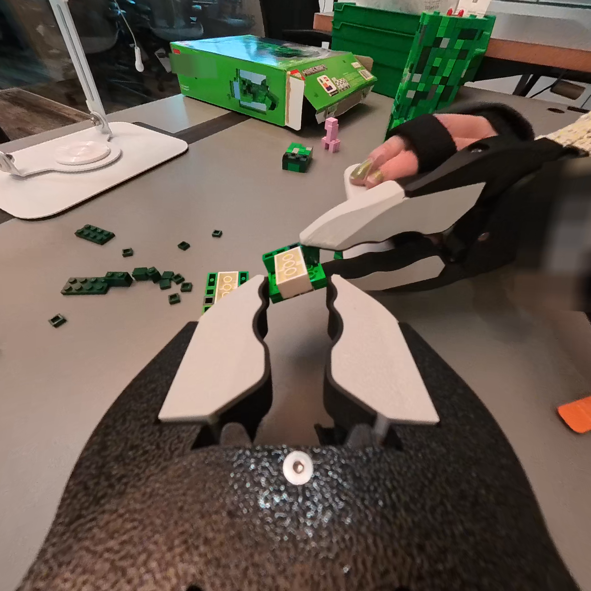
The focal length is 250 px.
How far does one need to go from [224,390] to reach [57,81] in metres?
4.104

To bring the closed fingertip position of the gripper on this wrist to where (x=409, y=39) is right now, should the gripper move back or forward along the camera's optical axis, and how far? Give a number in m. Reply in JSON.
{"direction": "forward", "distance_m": 0.344}

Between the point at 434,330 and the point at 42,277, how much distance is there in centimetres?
32.2

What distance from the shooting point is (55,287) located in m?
0.200

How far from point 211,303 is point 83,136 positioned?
0.380m

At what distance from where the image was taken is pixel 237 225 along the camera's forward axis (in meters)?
0.262

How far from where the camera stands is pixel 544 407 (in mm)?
161

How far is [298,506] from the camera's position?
45 mm

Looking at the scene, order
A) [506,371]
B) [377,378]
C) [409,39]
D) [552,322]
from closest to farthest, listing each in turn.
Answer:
[377,378] → [506,371] → [552,322] → [409,39]

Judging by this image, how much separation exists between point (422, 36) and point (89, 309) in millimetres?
441

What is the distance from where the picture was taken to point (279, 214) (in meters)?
0.277

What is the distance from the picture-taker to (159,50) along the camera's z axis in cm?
256.8

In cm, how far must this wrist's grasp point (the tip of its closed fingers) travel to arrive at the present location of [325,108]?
38.3

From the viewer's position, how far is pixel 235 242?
9.66 inches

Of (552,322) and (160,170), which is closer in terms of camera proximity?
(552,322)

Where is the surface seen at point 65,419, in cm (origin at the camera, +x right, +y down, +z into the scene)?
(-13.3, 7.2, 14.4)

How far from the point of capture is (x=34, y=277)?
20.5 cm

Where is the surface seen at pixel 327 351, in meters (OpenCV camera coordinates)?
(0.023, 0.041, 0.179)

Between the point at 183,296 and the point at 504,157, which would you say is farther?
the point at 183,296

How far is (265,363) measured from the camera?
3.02 inches

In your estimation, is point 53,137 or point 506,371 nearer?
point 506,371

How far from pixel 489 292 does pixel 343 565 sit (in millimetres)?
251

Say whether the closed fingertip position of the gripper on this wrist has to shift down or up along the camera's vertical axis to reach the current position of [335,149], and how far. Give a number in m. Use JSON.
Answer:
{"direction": "up", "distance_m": 0.214}

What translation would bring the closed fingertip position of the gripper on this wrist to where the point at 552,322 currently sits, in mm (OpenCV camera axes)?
(211, 31, 60)

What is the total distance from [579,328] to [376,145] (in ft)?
1.168

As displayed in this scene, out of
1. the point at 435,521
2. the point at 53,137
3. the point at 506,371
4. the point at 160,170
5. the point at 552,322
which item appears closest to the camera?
the point at 435,521

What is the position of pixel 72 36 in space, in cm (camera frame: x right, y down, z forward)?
(-25.6, -29.7, 28.5)
